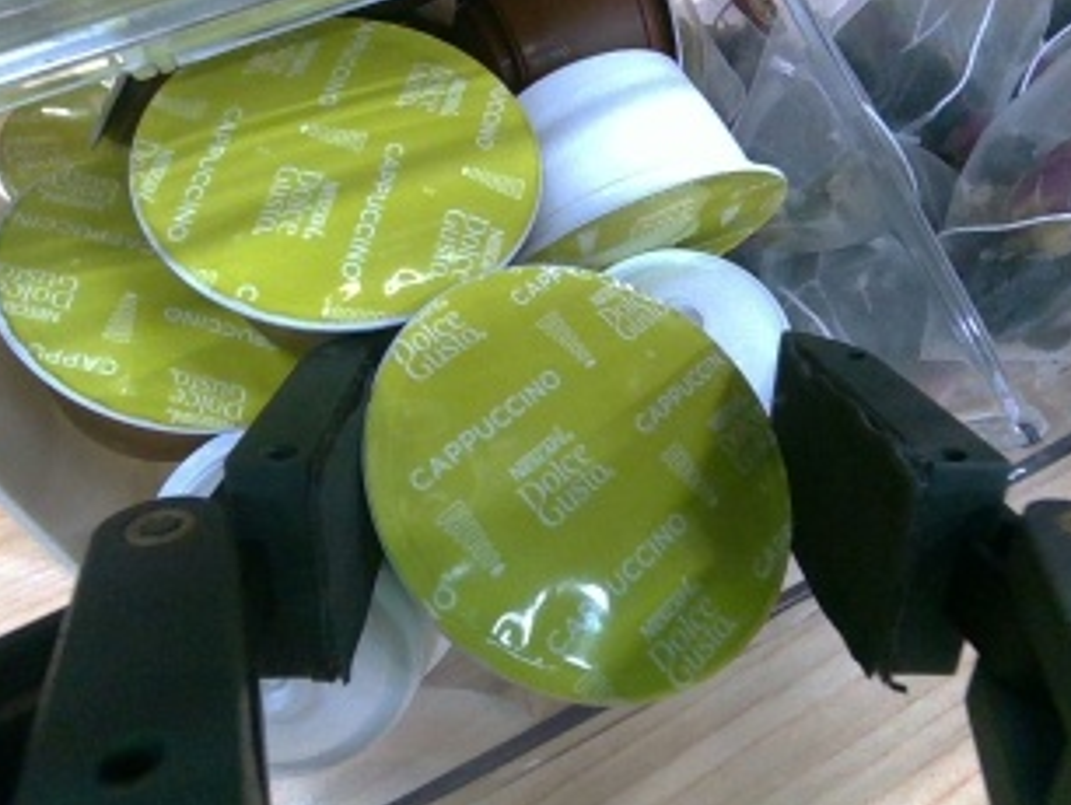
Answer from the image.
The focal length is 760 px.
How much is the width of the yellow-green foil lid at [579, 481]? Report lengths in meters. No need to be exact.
Best guess: 0.04 metres.

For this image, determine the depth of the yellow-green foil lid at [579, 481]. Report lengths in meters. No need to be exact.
I'd say 0.08 metres.

